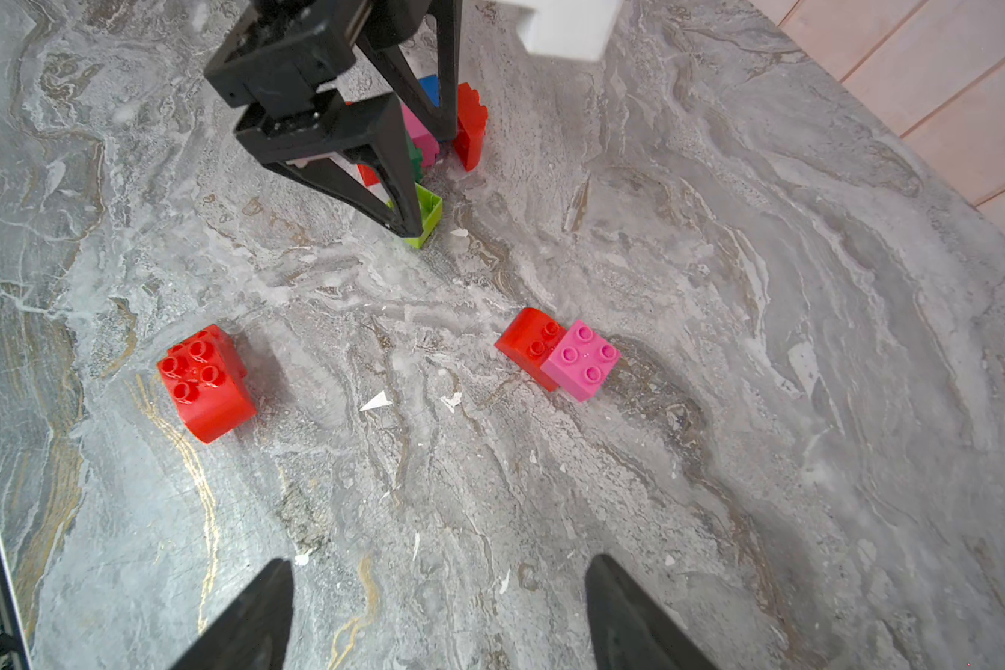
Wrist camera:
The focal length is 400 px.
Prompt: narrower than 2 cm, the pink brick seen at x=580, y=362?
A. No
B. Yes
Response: A.

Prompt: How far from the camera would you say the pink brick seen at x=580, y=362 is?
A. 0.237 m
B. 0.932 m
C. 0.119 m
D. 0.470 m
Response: A.

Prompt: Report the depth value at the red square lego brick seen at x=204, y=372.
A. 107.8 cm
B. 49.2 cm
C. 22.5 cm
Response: C.

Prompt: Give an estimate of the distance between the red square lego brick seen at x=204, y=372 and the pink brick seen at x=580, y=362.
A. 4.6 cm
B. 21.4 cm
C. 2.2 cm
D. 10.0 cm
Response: B.

